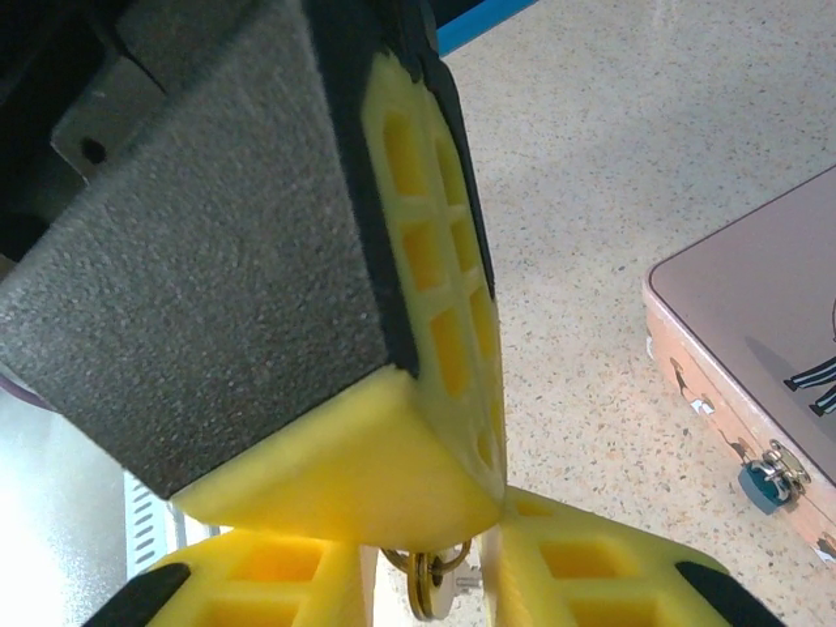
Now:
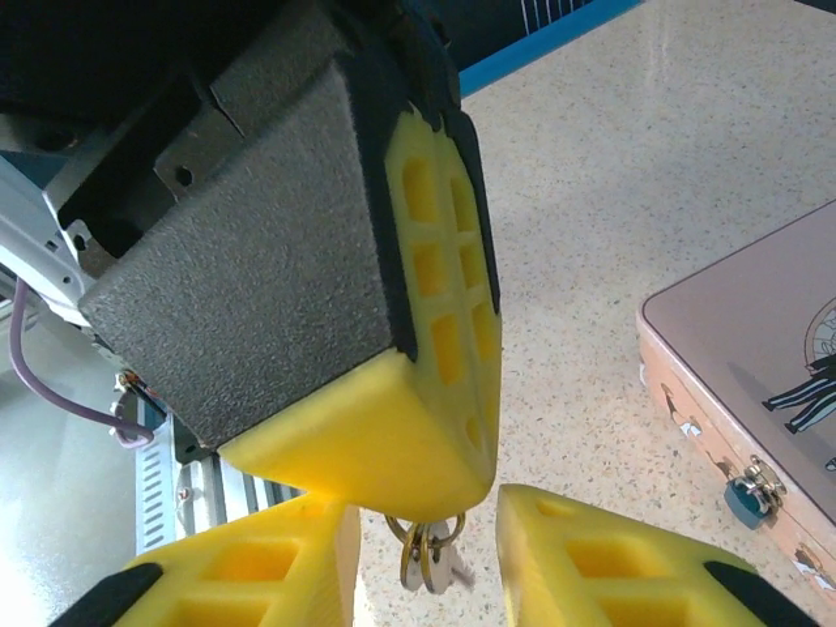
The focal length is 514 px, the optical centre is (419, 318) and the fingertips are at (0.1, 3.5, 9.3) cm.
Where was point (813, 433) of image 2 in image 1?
out of view
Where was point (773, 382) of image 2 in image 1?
[797, 358]
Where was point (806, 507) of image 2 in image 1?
[832, 497]
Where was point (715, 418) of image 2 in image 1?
[730, 398]
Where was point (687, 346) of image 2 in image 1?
[699, 319]
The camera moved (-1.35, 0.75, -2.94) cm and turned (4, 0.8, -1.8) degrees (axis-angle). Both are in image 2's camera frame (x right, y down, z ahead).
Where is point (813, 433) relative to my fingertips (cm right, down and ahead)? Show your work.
Match in image 1: out of view, so can't triangulate
Depth ≈ 25.9 cm
Right of the camera ≈ 20.1 cm
Down from the camera ≈ 5.8 cm
From the fingertips = (right, down, depth) - fingertips = (20.1, 5.8, 25.9) - (0.1, 3.5, 9.3) = (20.0, 2.3, 16.6) cm
Would closing now pinch that exact spot? no
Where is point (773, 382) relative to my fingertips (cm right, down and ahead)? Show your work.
Match in image 1: (797, 358)
Lens distortion: small
Corrected for the turn = (797, 358) rotated by (-4, -0.8, 1.8) degrees = (787, 406)
Parallax in y = 406 - 382 = 24 px
Pixels from centre = 406 - 318 = 88 px
Depth = (focal length * move down - pixels from centre * move ahead) / parallax = (514 * 0.75 - 88 * (-2.94)) / 24 = (385.5 - (-258.72)) / 24 = 644.22 / 24 = 26.8 cm
Right of the camera ≈ 18.7 cm
Down from the camera ≈ 3.4 cm
From the fingertips = (right, down, depth) - fingertips = (18.7, 3.4, 26.8) - (0.1, 3.5, 9.3) = (18.6, -0.1, 17.5) cm
Would closing now pinch that exact spot? no
